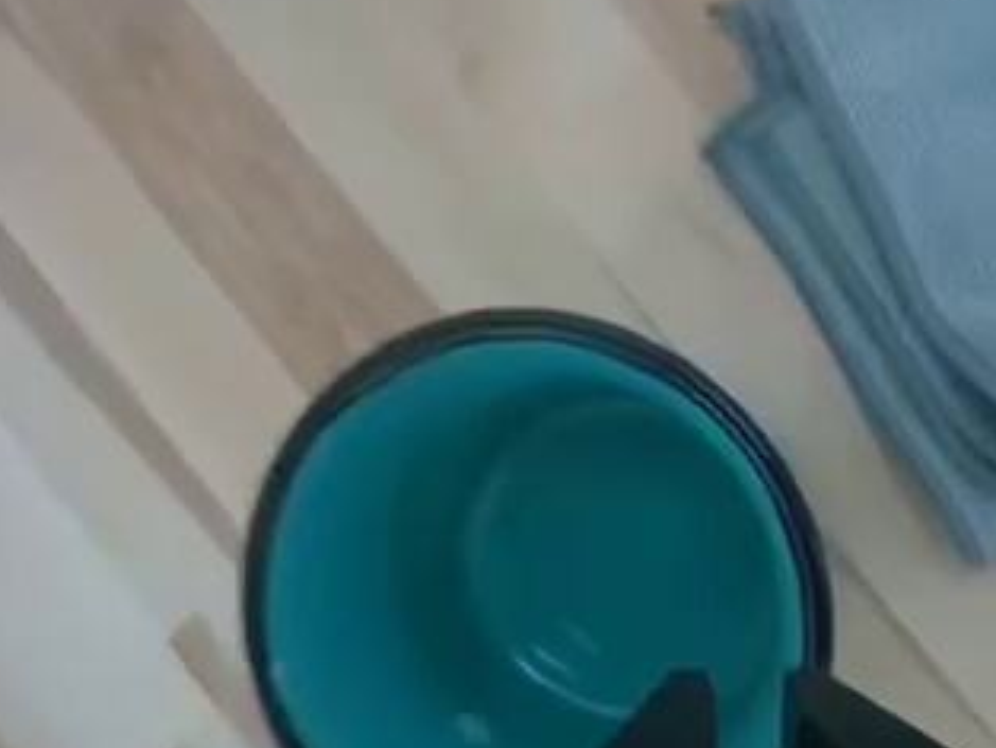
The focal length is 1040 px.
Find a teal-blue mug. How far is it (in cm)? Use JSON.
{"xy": [533, 539], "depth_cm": 26.6}
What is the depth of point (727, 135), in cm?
25.7
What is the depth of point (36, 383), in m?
0.318
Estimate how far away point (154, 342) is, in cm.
30.7
